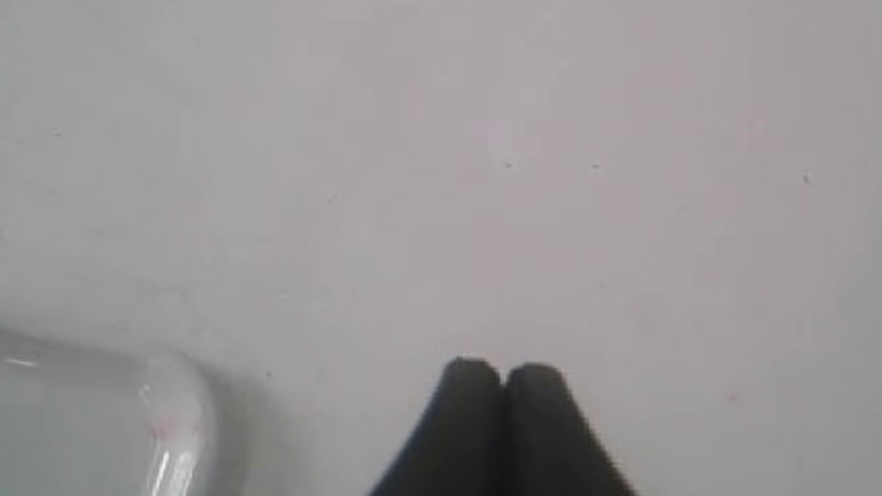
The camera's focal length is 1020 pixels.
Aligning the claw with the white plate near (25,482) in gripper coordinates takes 13.6 centimeters left and 11.6 centimeters down.
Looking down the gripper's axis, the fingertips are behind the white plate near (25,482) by 14.8 centimeters.
